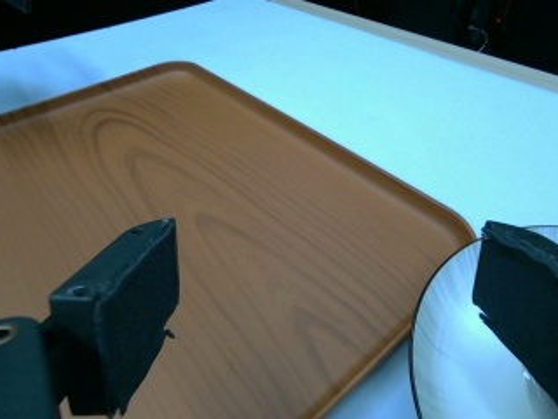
<question>Depth to the white saucer near (452, 350), please. Answer in cm. Tell me briefly.</question>
<answer>16.8 centimetres or so.</answer>
<question>Depth to the surface at (475, 124), please. Answer in cm. Tell me briefly.</question>
<answer>33.2 centimetres or so.</answer>
<question>Depth to the surface at (534, 65), please. Answer in cm. Tell me briefly.</question>
<answer>143.4 centimetres or so.</answer>
<question>Depth to the surface at (0, 384), please. Answer in cm. Tell me briefly.</question>
<answer>5.0 centimetres or so.</answer>
<question>Depth to the surface at (428, 180), please. Answer in cm. Tell me briefly.</question>
<answer>28.0 centimetres or so.</answer>
